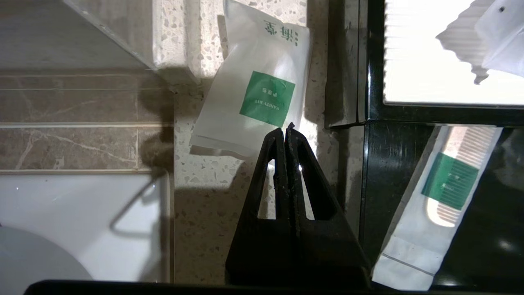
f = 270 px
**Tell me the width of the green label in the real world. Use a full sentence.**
The physical width of the green label comes out to 29 mm.

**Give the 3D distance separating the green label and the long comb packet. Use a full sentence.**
Between the green label and the long comb packet, the distance is 126 mm.

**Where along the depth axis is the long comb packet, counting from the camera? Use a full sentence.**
The distance from the camera to the long comb packet comes out to 168 mm.

